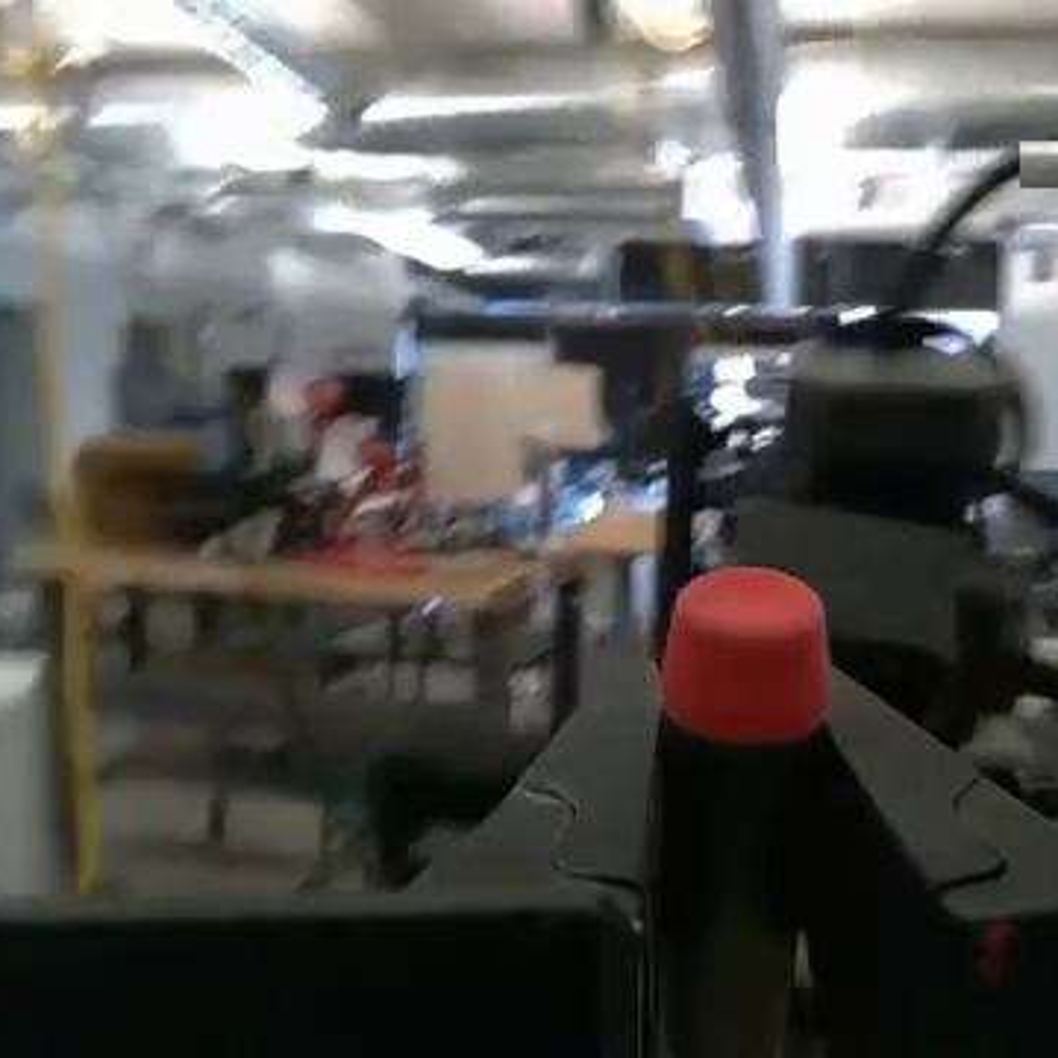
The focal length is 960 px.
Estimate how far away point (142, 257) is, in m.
4.937
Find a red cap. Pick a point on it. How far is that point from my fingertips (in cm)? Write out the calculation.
Where the fingertips would meet: at (739, 705), depth ≈ 11.0 cm
Red cap: at (745, 659), depth ≈ 8.2 cm
Forward = object depth − fingertip depth = 8.2 − 11.0 = -2.8 cm
Right of the fingertips ≈ -0.2 cm
Down from the fingertips ≈ -0.9 cm
Total distance = √(forward² + right² + down²) = √((-2.8)² + (-0.2)² + (-0.9)²) = 2.9 cm
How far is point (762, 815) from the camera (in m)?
0.085
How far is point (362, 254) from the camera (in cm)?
531.0
